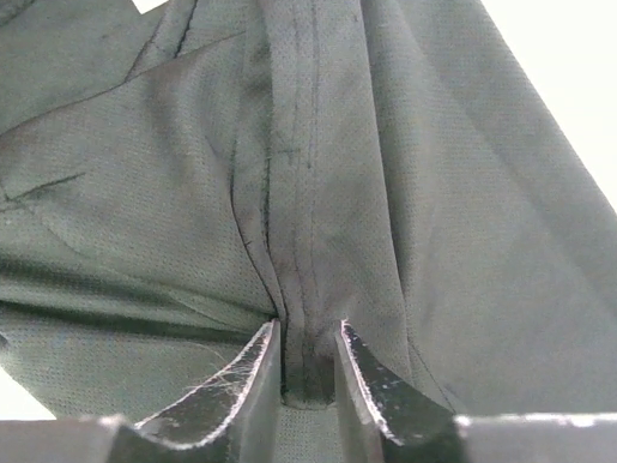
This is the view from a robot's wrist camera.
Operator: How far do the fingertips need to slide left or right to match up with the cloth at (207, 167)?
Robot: 1.2 inches to the left, roughly.
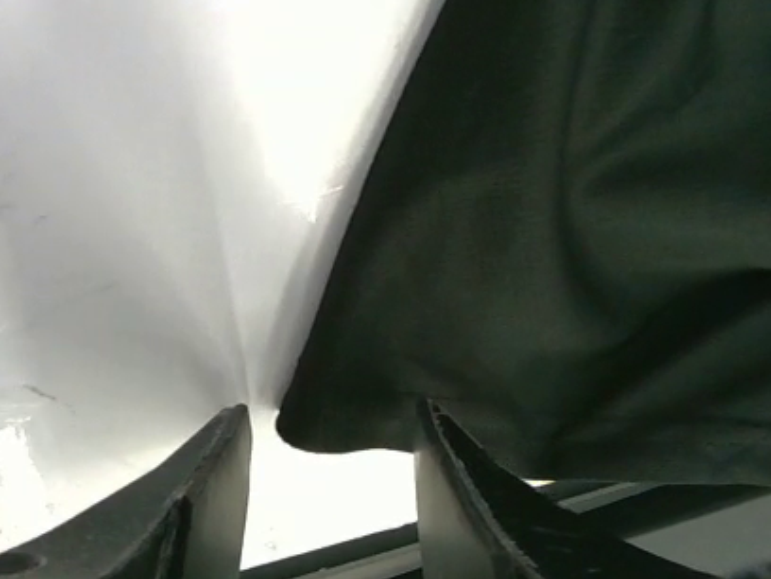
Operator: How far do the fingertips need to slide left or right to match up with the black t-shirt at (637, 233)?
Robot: 2.6 inches to the right, roughly.
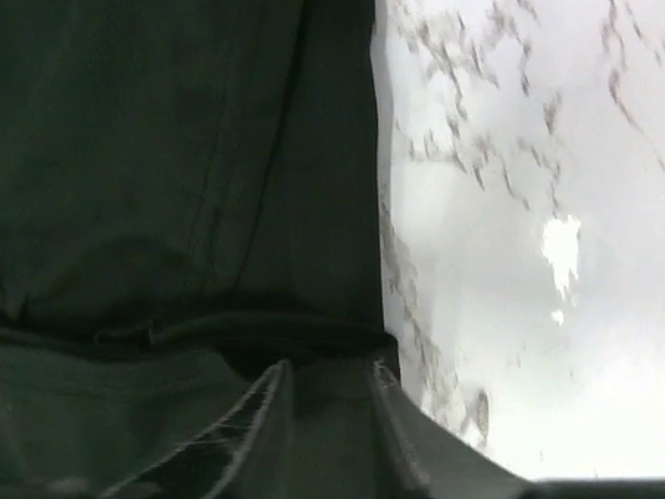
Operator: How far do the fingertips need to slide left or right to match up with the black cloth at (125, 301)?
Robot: 2.7 inches to the left, roughly.
